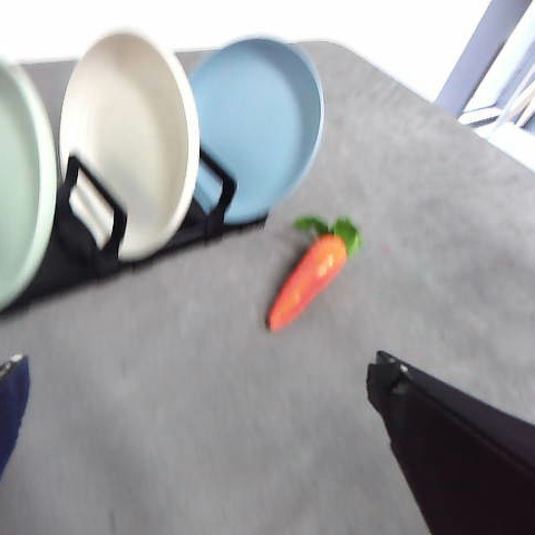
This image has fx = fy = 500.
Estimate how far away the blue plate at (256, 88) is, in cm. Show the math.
True span ≈ 18.6 cm
Edges: (248, 39), (276, 202)
Span in the image = √((276 − 248)² + (202 − 39)²) = 165 px
Distance = focal length × true span ÷ span in the image = 500 × 18.6 ÷ 165 = 56.4 cm
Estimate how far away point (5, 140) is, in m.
0.402
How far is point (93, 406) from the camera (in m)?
0.407
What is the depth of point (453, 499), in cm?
9.9
